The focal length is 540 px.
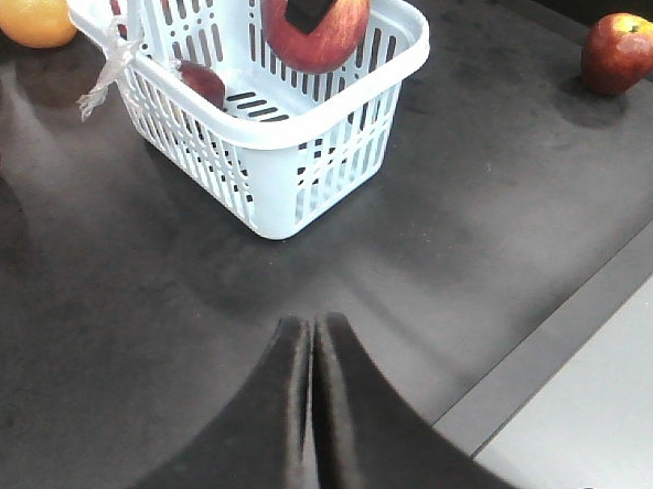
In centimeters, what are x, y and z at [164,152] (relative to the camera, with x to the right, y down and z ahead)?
(-15.1, -8.5, 50.1)

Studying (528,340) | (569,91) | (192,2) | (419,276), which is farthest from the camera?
(569,91)

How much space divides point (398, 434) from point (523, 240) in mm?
436

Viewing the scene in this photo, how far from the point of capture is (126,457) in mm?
356

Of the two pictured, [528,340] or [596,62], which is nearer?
[528,340]

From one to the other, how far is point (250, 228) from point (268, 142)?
0.421 feet

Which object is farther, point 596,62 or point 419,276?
point 596,62

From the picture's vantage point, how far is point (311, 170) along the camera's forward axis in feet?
1.350

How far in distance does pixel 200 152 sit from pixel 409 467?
388 mm

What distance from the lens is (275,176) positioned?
0.390 m

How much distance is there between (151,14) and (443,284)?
35.5cm

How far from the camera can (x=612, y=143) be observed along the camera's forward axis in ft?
1.824

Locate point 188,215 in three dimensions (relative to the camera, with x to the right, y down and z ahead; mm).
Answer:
(-124, -26, 482)

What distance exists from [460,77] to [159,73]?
37.0 cm

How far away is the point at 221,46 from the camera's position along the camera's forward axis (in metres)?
0.581

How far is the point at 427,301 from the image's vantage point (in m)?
0.439

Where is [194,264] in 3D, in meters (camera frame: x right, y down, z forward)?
(-0.110, 0.017, 0.450)

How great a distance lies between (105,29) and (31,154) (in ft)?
0.630

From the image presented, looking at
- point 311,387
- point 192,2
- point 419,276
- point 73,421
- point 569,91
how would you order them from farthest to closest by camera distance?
point 569,91 → point 192,2 → point 419,276 → point 73,421 → point 311,387

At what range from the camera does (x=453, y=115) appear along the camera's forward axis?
576mm

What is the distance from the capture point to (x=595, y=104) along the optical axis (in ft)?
1.948

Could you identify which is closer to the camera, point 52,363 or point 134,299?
point 52,363

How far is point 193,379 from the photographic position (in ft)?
1.280
